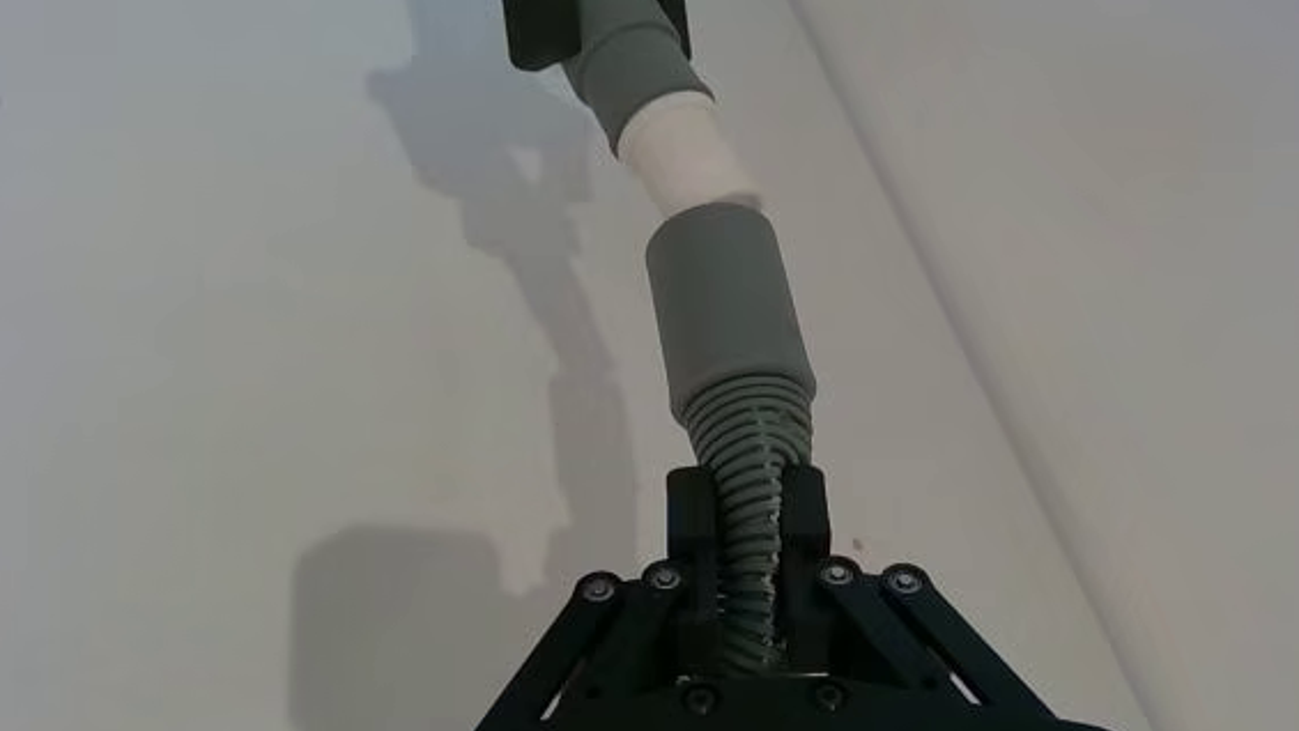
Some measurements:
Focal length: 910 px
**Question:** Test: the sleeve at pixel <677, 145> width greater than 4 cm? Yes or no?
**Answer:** No

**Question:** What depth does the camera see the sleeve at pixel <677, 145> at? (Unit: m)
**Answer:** 0.19 m

